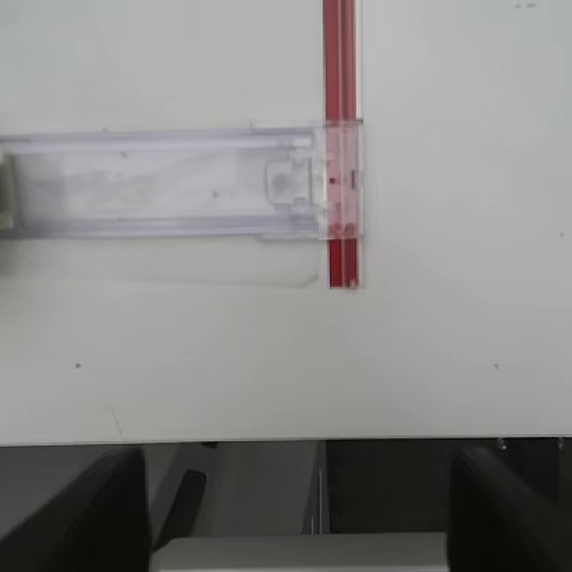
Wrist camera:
- Please check if the fingers are aligned to the red strip at x=341, y=77 within 3 centimetres. (yes/no)
- No.
- After going 7 centimetres forward, am I still short of the red strip at x=341, y=77? (yes/no)
- Yes.
